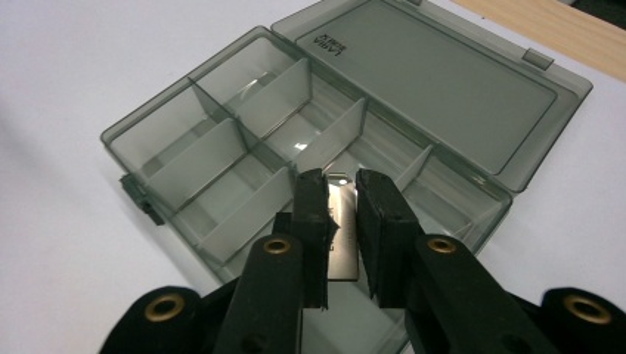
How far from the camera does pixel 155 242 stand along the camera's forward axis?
0.199 meters

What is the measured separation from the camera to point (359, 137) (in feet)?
0.740

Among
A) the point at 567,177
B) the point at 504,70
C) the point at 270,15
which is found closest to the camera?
the point at 567,177

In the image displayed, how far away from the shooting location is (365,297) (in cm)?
17.9

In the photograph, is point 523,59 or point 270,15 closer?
point 523,59

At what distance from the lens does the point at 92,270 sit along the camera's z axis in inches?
7.57

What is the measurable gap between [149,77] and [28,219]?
0.132m

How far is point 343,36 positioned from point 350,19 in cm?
2.2

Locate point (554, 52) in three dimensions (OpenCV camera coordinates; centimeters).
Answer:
(19.4, -9.9, 25.5)

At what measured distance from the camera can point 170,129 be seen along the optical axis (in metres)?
0.221

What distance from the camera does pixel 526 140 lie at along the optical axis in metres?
0.213

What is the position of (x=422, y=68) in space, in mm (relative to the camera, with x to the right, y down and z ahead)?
(86, -84, 248)

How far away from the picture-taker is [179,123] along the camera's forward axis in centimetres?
22.4

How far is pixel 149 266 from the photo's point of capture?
0.192m

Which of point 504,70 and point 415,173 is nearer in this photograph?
point 415,173

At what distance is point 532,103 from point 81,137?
32.8 cm

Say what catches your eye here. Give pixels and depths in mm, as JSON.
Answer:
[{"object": "small silver plate", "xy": [343, 238], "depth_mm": 84}, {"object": "box", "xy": [244, 148], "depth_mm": 216}, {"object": "lid", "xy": [445, 81], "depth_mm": 241}]

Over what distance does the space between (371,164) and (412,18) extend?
148 millimetres
